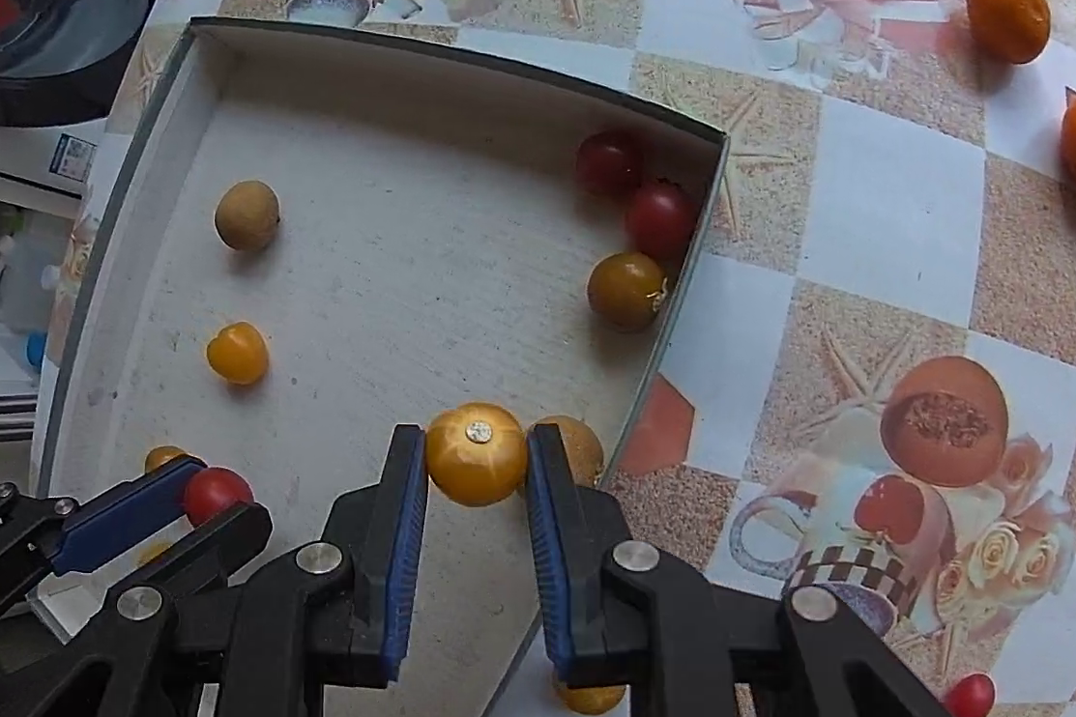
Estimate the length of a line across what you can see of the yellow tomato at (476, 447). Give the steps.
Real size ≈ 2.2 cm
Edges: (476, 402), (476, 507)
Apparent size = 507 - 402 = 105 px
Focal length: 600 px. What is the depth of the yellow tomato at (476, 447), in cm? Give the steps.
Depth = focal length × real size / apparent size = 600 × 2.2 / 105 = 12.6 cm
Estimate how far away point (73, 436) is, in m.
0.220
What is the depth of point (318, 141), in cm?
21.6
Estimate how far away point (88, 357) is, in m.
0.219
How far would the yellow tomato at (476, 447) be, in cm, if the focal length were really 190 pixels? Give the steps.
Depth = focal length × real size / apparent size = 190 × 2.2 / 105 = 4.0 cm
